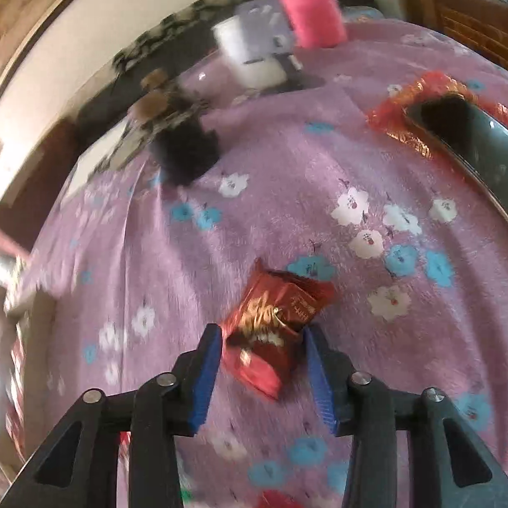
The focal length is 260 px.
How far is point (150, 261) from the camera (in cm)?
20.1
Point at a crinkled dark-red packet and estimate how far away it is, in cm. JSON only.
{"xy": [274, 322], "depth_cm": 11.4}
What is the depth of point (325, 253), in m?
0.141
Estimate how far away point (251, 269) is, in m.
0.158
